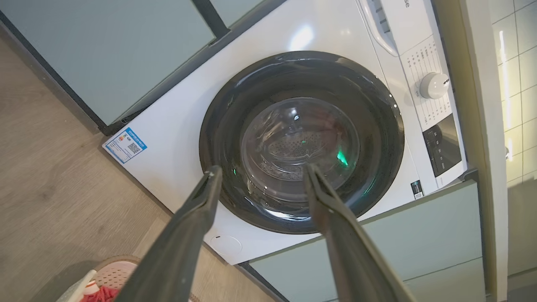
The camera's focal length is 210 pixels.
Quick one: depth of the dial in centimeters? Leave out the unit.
41.8
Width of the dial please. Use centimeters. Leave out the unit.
6.1
